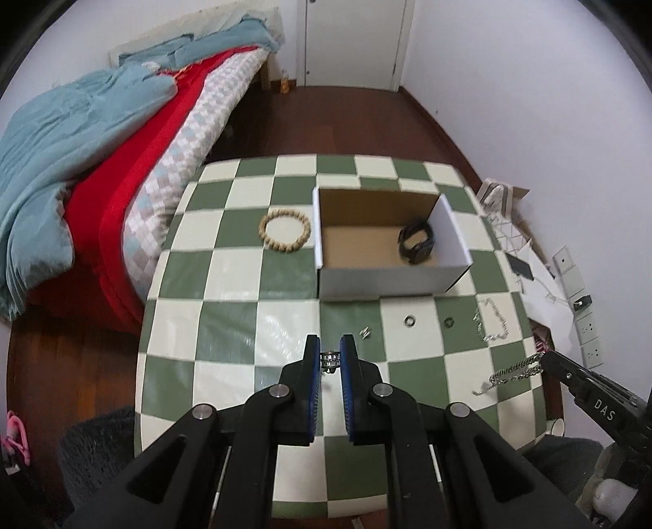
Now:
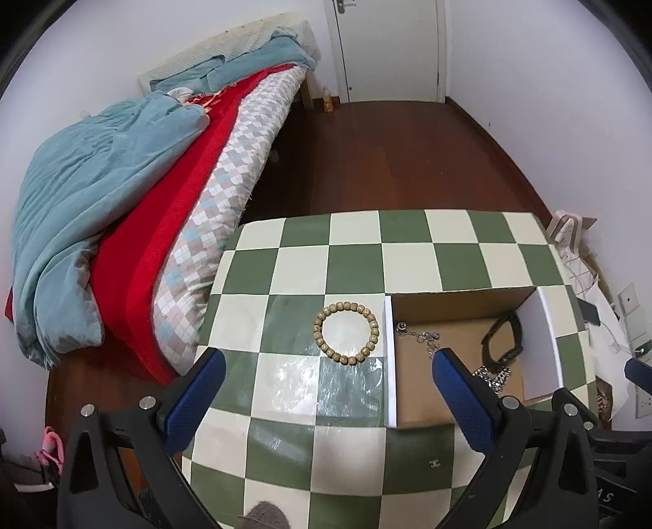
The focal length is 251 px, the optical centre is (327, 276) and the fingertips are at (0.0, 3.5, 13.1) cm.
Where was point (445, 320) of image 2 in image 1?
[369, 223]
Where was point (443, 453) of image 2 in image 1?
[373, 325]
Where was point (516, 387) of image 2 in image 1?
[429, 269]
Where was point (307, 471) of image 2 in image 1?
[251, 342]
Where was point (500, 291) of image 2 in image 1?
[407, 194]
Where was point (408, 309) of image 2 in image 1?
[333, 205]
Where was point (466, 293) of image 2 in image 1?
[377, 191]
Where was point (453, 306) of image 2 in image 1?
[372, 207]
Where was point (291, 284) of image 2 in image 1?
[242, 201]
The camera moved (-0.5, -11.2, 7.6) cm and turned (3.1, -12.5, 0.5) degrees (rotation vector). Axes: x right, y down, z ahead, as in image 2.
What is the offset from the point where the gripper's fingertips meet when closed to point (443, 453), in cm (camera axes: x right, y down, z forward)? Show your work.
In image 1: (373, 325)
Lens distortion: too large to triangulate
Depth by eye: about 19.1 cm
Right of the camera: about 12.0 cm
Down from the camera: about 18.5 cm
Offset = (right, down, depth) - fingertips = (12.0, 18.5, 19.1) - (0.0, 3.5, 13.1) = (12.0, 15.0, 6.0) cm
Would closing now pinch that exact spot? no
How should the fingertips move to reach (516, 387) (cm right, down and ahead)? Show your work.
In image 1: (429, 269)
Lens distortion: too large to triangulate
Depth by eye: about 20.9 cm
Right of the camera: about 22.0 cm
Down from the camera: about 13.0 cm
Offset = (right, down, depth) - fingertips = (22.0, 13.0, 20.9) - (0.0, 3.5, 13.1) = (22.0, 9.5, 7.8) cm
Would closing now pinch that exact spot? no
